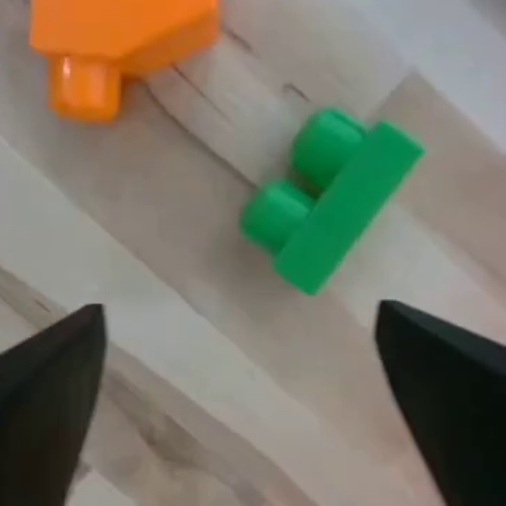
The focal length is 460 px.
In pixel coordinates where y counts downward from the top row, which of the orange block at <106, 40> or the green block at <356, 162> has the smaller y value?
the orange block
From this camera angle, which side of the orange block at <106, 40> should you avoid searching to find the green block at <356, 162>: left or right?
left
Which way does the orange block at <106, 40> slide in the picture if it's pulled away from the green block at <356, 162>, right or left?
left
